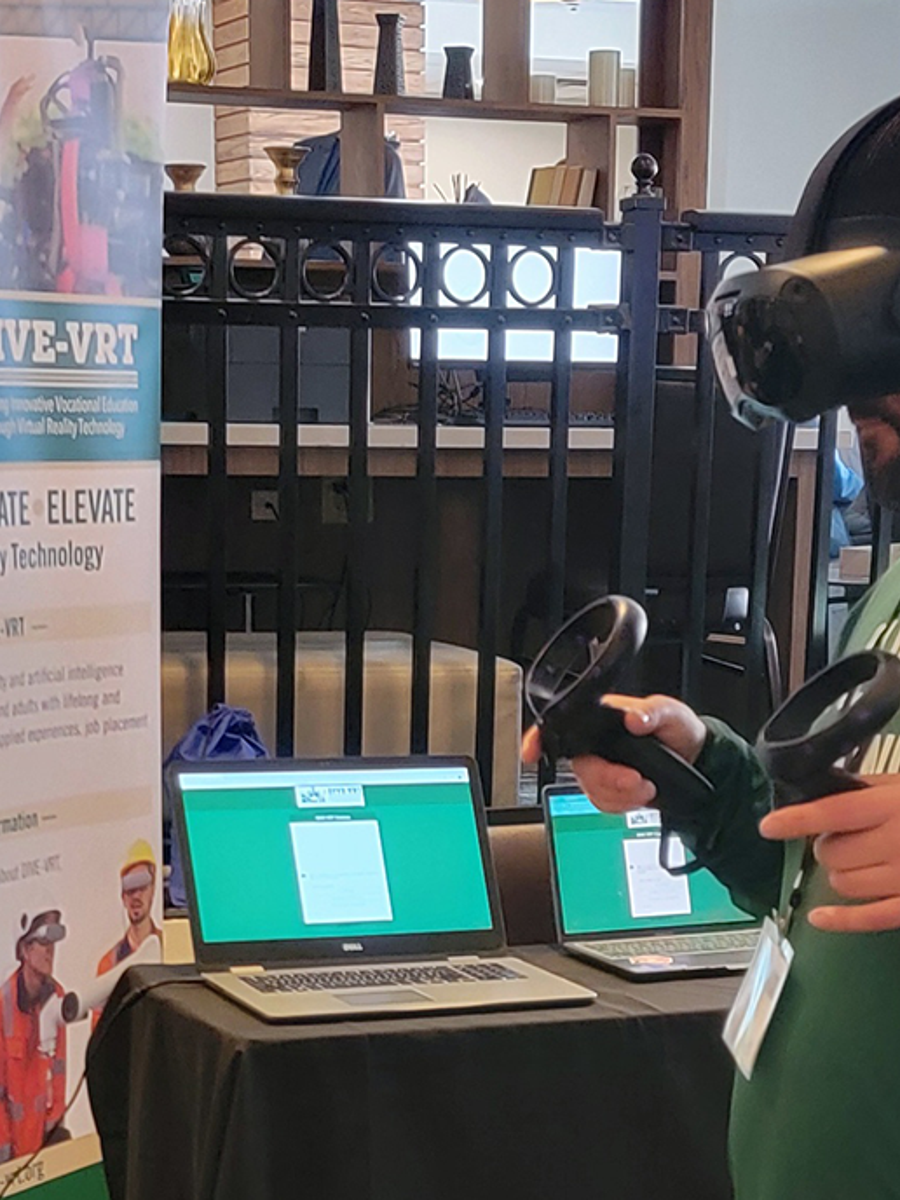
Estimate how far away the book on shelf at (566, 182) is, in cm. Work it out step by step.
Edge pixels: (529, 183), (596, 185)
True size ≈ 23.4 cm
Size in pixels = √((596 − 529)² + (185 − 183)²) = 67 px
Focal length ≈ 1860 px
Distance = focal length × true size ÷ size in pixels = 1860 × 23.4 ÷ 67 = 649.6 cm
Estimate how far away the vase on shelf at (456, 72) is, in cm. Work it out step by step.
Edge pixels: (458, 45), (458, 99)
True size ≈ 18.0 cm
Size in pixels = 99 − 45 = 54 px
Distance = focal length × true size ÷ size in pixels = 1860 × 18.0 ÷ 54 = 620.0 cm
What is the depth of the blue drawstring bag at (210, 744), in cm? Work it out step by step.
Edge pixels: (260, 733), (166, 902)
True size ≈ 28.5 cm
Size in pixels = √((260 − 166)² + (902 − 733)²) = 193 px
Distance = focal length × true size ÷ size in pixels = 1860 × 28.5 ÷ 193 = 274.7 cm
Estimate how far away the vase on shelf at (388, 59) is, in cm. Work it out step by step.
Edge pixels: (388, 12), (388, 95)
True size ≈ 26.4 cm
Size in pixels = 95 − 12 = 83 px
Distance = focal length × true size ÷ size in pixels = 1860 × 26.4 ÷ 83 = 591.6 cm
